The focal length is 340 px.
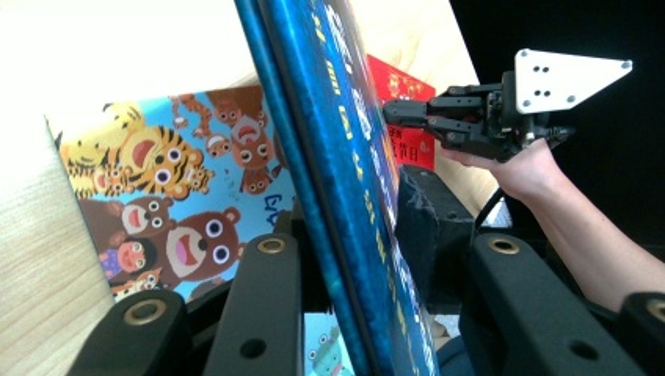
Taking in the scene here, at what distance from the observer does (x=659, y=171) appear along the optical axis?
863mm

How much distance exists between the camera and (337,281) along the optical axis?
73 millimetres

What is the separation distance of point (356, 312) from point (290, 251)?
0.063 ft

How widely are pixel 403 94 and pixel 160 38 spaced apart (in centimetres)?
24.7

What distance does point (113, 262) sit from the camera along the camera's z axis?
199 millimetres

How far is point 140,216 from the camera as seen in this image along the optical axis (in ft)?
0.680

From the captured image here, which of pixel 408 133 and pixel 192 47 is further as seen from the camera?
pixel 408 133

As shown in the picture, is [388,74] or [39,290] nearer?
[39,290]

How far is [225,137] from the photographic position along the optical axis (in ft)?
0.791

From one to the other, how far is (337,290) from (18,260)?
19.8 cm

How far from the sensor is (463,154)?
333 millimetres

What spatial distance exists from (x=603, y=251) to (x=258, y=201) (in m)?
0.343

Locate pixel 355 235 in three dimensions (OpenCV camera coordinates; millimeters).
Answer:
(5, 10, 72)

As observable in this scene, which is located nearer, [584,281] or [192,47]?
[192,47]

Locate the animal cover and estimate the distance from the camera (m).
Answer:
(157, 204), 0.213 m

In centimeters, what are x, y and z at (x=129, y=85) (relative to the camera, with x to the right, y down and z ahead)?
(-13.0, -6.6, 21.6)

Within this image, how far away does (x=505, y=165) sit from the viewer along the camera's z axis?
0.331m

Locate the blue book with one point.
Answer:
[345, 171]

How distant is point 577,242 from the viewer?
346 mm
